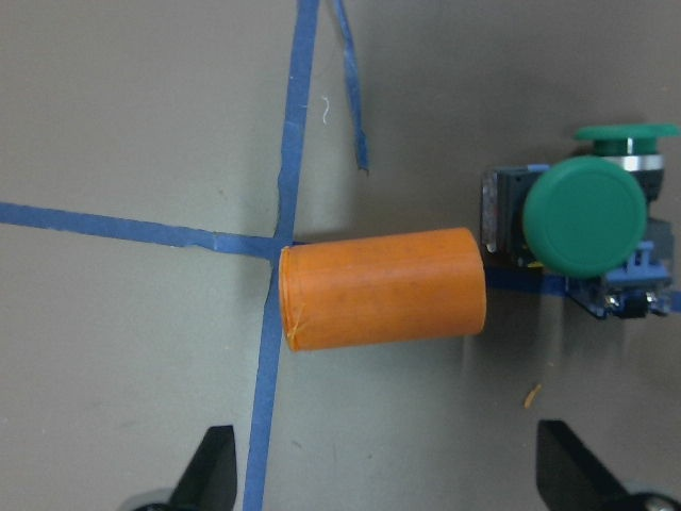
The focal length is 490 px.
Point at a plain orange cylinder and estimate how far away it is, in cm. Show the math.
Location: (383, 289)
Opposite edges: (280, 299), (484, 279)
Apparent size = √((484 − 280)² + (299 − 279)²) = 205 px
Actual size ≈ 8.0 cm
Depth = focal length × actual size / apparent size = 490 × 8.0 / 205 = 19.1 cm
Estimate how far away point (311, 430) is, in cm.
24.7
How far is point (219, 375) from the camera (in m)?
0.244
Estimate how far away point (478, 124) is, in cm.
22.6
